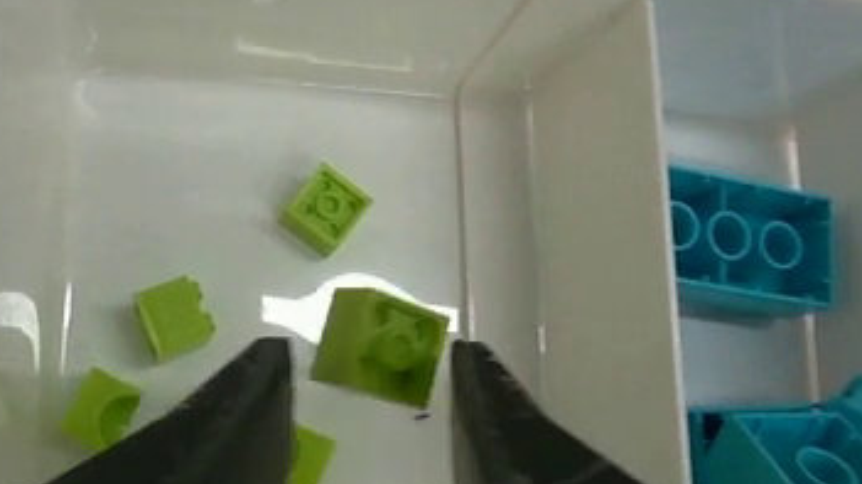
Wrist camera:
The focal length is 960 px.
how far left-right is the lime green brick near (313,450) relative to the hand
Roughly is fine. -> 19mm left
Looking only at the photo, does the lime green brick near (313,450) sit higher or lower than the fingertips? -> lower
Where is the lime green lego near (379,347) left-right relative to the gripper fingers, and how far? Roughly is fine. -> 4mm left
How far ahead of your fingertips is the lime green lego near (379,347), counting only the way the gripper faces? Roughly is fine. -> 47mm
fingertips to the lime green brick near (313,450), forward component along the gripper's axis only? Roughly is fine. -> 24mm
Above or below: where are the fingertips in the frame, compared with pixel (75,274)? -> below
